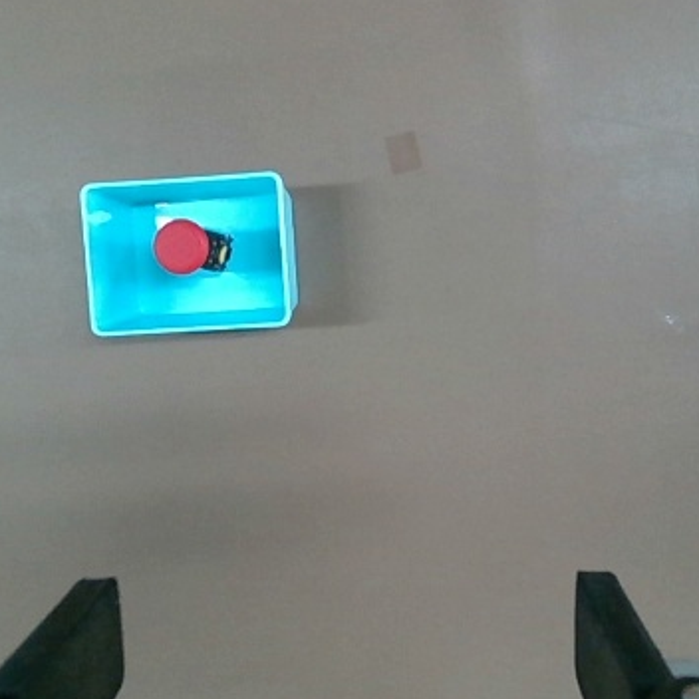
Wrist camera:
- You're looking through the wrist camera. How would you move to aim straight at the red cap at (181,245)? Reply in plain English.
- Needs 0.142 m left and 0.069 m up to point at the red cap at (181,245).
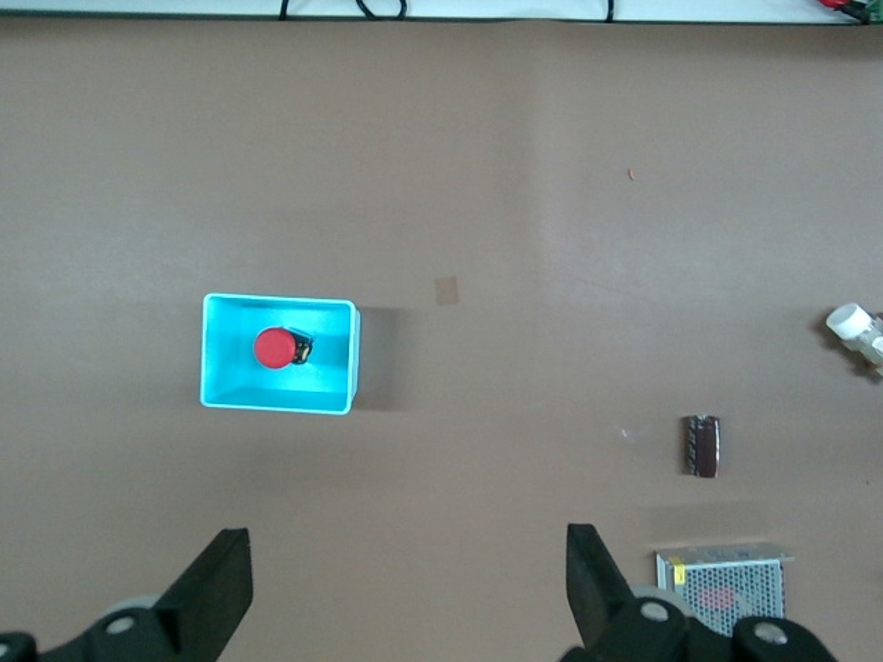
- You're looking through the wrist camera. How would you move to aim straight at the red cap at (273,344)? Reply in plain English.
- Needs 0.149 m left and 0.026 m up to point at the red cap at (273,344).
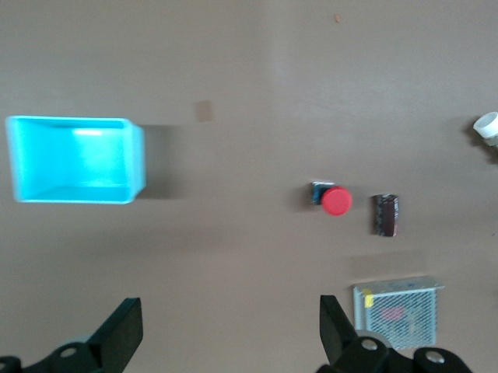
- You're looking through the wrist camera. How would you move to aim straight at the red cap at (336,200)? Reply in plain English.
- Needs 0.119 m right and 0.029 m up to point at the red cap at (336,200).
